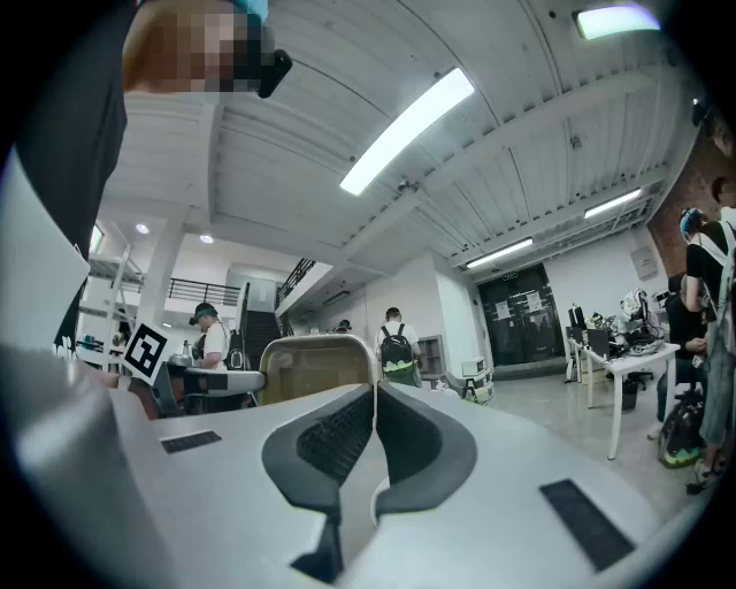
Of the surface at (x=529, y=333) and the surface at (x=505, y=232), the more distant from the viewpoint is the surface at (x=529, y=333).
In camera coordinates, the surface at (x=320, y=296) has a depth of 5.37 metres.
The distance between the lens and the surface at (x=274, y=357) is 0.22 metres.
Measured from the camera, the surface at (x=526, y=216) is 2.33 metres away.
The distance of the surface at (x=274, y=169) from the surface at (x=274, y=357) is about 2.18 metres.
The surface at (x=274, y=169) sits 1.51 metres from the camera.
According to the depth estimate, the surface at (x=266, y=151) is 1.29 metres from the camera.
